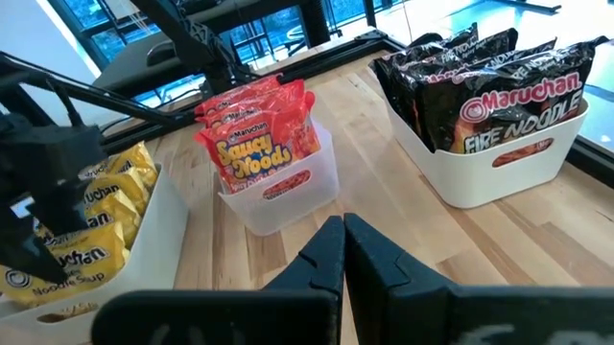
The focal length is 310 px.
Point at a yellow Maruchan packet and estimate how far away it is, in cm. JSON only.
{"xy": [90, 253], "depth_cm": 28.3}
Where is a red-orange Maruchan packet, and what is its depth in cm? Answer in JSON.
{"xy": [256, 144], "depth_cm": 36.5}
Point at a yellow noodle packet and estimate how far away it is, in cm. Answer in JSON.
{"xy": [106, 185], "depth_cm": 35.5}
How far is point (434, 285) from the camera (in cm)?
5.9
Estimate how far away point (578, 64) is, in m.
0.250
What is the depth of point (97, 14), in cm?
295.2
